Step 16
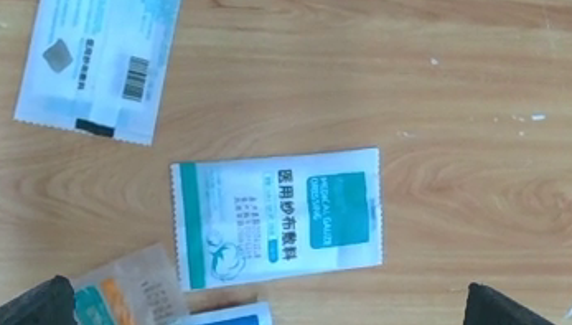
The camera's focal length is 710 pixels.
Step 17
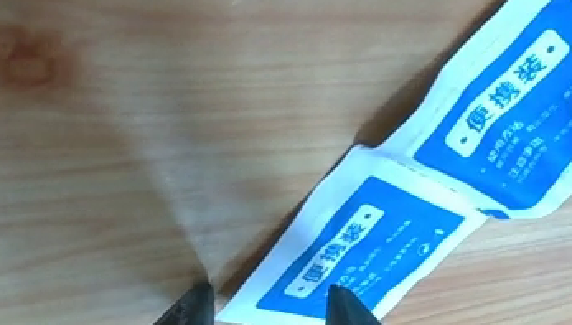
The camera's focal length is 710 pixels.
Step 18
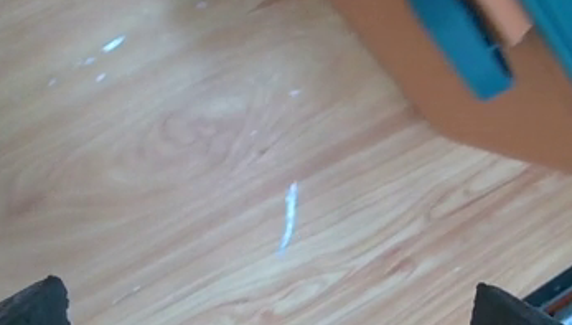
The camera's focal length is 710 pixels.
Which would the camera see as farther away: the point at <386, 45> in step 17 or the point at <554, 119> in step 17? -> the point at <554, 119> in step 17
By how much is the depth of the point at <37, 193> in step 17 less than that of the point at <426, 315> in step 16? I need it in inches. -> 10.2 in
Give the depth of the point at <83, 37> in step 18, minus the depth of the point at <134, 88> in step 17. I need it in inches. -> 6.5 in
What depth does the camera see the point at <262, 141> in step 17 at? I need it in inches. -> approx. 4.9 in
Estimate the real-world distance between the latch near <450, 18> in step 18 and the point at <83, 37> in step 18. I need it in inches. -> approx. 5.8 in
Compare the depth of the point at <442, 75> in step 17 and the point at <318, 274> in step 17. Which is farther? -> the point at <318, 274> in step 17
